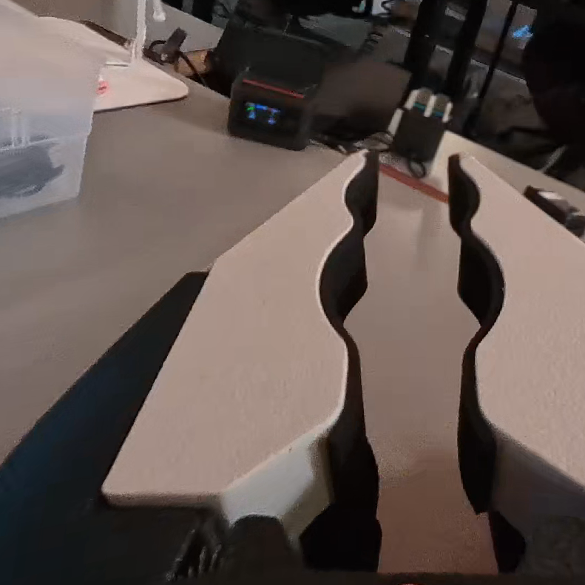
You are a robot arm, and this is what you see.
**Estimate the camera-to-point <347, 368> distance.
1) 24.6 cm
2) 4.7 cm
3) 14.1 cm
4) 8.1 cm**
4

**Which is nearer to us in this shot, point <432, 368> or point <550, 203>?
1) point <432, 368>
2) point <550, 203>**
1

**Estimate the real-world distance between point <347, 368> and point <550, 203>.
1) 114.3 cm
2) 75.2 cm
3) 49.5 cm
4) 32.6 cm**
3

